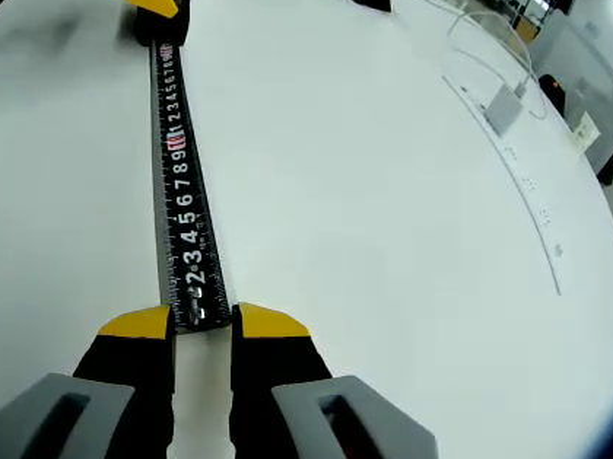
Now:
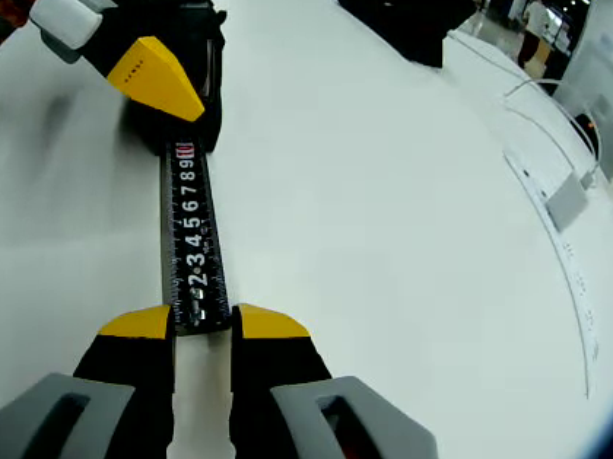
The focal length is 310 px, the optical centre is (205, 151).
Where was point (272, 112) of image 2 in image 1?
[231, 27]
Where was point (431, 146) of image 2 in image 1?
[365, 56]
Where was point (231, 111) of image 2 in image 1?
[200, 25]
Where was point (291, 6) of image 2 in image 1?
out of view
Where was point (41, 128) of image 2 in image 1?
[54, 40]
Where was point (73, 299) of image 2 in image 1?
[82, 129]
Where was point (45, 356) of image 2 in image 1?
[57, 168]
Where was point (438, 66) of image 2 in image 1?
[387, 10]
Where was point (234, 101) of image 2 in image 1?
[203, 19]
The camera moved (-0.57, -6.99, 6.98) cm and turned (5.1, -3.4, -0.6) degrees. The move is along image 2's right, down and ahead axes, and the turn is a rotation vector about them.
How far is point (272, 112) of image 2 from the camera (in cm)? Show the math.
In image 1: (231, 27)
Lens distortion: too large to triangulate
Estimated depth ~ 23.5 cm
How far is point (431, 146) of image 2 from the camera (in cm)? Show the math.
In image 1: (365, 56)
Lens distortion: too large to triangulate
Estimated depth ~ 21.7 cm
